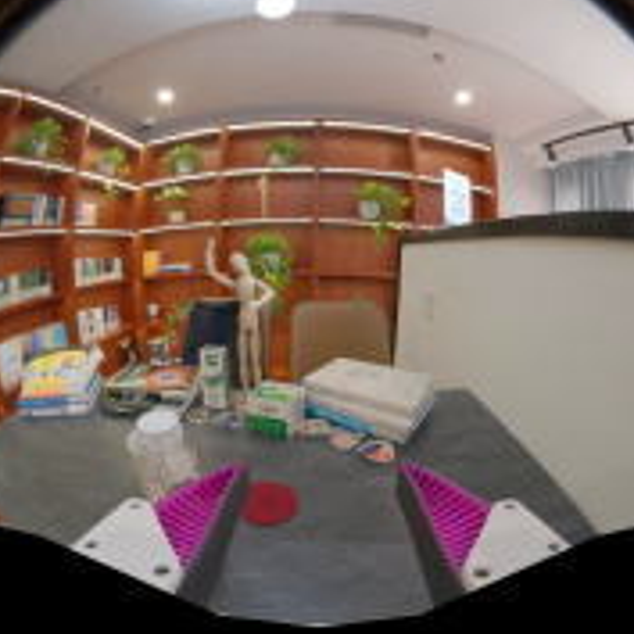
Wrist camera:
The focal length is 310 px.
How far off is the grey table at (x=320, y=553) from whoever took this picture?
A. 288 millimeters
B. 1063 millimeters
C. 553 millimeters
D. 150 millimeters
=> A. 288 millimeters
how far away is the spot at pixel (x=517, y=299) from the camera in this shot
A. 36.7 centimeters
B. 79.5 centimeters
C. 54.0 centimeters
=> C. 54.0 centimeters
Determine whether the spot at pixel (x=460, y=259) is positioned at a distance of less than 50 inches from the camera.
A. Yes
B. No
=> A. Yes
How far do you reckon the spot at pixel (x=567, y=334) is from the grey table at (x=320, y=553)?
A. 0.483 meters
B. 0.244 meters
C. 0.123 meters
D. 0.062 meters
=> A. 0.483 meters
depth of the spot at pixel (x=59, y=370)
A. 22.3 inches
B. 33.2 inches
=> A. 22.3 inches
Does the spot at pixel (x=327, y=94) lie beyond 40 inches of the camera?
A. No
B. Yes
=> B. Yes
